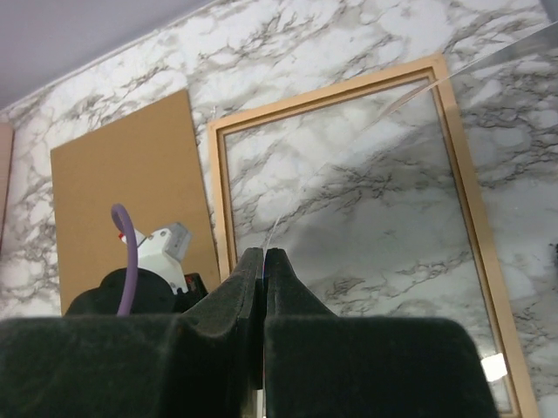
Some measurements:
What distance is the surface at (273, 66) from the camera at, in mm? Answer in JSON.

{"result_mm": 521}

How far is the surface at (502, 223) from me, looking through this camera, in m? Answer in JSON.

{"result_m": 0.388}

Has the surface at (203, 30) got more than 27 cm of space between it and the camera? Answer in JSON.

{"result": true}

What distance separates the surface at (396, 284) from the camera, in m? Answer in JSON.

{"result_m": 0.414}

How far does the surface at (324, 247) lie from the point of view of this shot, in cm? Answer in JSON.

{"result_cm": 44.9}

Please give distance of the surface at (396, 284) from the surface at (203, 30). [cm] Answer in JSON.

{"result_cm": 50.9}

